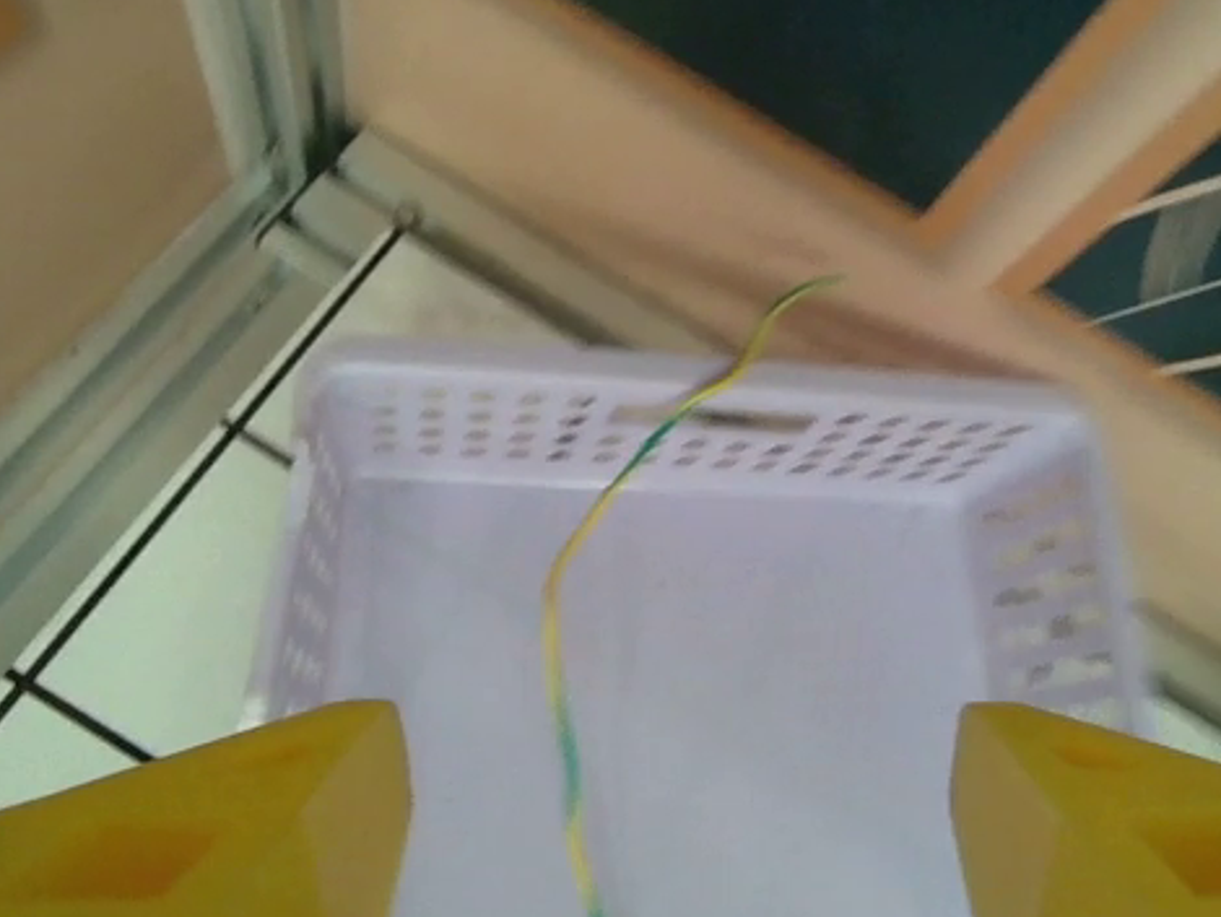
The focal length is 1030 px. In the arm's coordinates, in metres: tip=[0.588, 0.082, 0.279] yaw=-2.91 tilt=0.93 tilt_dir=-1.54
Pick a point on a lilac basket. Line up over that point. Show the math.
Lilac basket: at (1035, 577)
Where the gripper would land: (459, 823)
Gap right in the picture ≈ 0.186 m
Gap up in the picture ≈ 0.079 m
Picture right, in the arm's axes = (cos(yaw), sin(yaw)) = (cos(-2.91), sin(-2.91)) = (-0.973, -0.230)
Picture up, in the arm's axes = (-sin(yaw), cos(yaw)) = (0.230, -0.973)
Move = gap right × picture right + gap up × picture up = 0.186 × (-0.973, -0.230) + 0.079 × (0.230, -0.973) = (-0.163, -0.120) m
Target = tip + move = (0.588, 0.082) + (-0.163, -0.120) = (0.425, -0.038) m
Length of the move = √((-0.163)² + (-0.120)²) = 0.202 m
Lined up already (within 0.02 m)? 0.202 ≥ 0.02, so no
